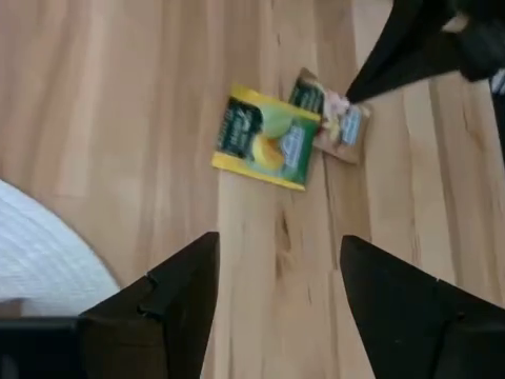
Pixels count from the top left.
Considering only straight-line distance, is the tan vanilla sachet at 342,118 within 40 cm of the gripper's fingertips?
yes
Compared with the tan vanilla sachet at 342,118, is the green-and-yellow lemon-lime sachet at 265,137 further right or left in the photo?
left
